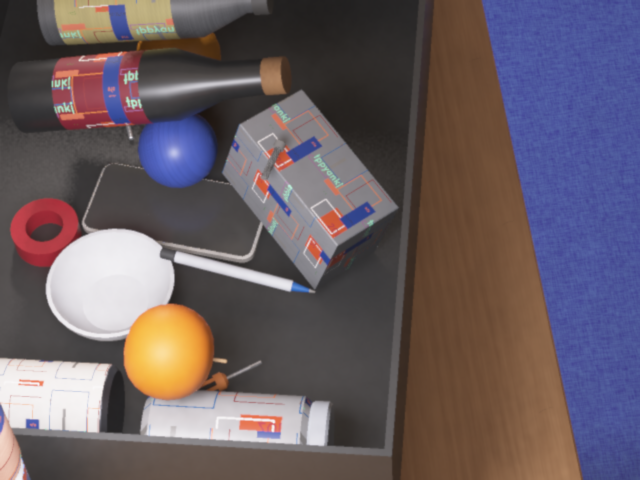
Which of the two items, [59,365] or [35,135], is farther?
[35,135]

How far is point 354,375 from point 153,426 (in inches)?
7.20

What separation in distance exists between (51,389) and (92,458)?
4.72 inches

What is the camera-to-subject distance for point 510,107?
2.415 m

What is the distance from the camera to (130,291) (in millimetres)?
1440

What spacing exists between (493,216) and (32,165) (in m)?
0.402

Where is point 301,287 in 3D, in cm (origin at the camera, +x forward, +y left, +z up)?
(140.4, 1.5, -3.8)

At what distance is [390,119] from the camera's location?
153.2 cm

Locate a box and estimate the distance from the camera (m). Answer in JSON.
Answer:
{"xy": [309, 189], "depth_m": 1.375}

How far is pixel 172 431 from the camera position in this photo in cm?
128.9

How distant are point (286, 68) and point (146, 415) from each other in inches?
12.13

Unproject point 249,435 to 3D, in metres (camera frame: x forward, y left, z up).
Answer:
(1.284, 0.052, -0.144)

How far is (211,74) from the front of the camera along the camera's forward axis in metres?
1.407

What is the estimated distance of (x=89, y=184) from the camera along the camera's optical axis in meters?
1.508

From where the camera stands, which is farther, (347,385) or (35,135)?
(35,135)

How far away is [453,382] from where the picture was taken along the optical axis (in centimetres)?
138.7

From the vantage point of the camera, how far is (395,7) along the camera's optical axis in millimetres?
1603

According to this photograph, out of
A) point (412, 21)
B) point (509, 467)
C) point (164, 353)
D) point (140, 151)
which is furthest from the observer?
point (412, 21)

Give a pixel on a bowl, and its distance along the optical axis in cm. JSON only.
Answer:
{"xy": [108, 283], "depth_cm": 144.6}
